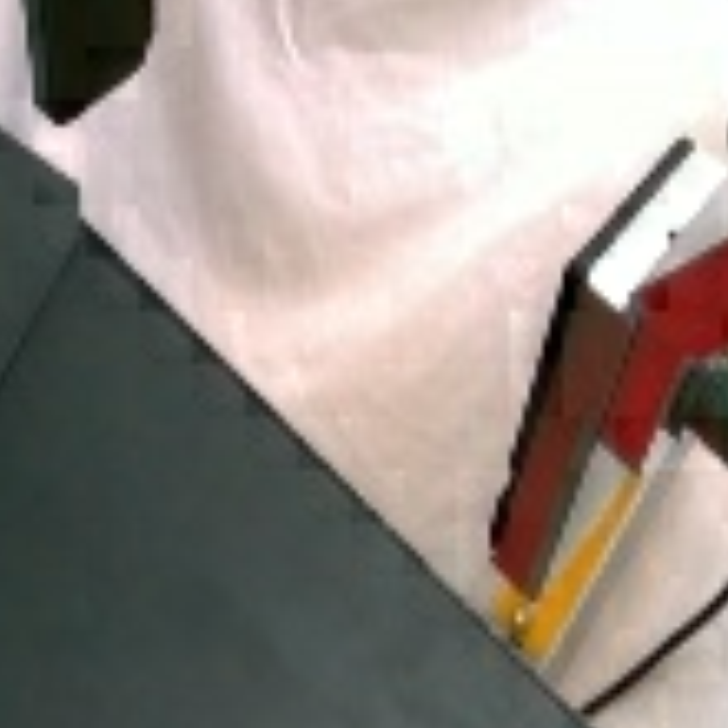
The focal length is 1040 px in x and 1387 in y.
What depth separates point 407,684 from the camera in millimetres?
458

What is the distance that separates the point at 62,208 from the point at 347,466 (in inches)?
8.07

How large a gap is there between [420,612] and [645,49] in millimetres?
304

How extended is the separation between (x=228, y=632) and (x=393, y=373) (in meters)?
0.212

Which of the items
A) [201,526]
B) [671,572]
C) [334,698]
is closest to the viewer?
[334,698]

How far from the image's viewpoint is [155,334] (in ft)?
1.858

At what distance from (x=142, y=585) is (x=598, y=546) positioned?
0.749 ft

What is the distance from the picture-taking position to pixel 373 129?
0.701m

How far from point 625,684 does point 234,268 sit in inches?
13.23

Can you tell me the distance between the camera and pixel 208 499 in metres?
0.503

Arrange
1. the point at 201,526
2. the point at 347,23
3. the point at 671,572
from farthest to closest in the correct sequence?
the point at 347,23 > the point at 671,572 > the point at 201,526

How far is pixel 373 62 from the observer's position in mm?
714

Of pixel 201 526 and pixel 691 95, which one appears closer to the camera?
pixel 201 526

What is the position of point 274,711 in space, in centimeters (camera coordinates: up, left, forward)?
(-11.3, 3.8, 43.9)

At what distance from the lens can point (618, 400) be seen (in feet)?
0.385

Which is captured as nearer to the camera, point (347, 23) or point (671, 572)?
point (671, 572)

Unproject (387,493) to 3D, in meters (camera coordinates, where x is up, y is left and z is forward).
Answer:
(-0.058, -0.013, 0.619)

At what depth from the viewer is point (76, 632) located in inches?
17.65

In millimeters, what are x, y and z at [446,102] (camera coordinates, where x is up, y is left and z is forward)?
(123, -50, 682)

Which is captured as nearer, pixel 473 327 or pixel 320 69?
pixel 473 327

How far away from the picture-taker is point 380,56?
0.713 meters

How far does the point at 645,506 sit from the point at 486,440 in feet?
0.296

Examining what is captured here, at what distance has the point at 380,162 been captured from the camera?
69.3 cm
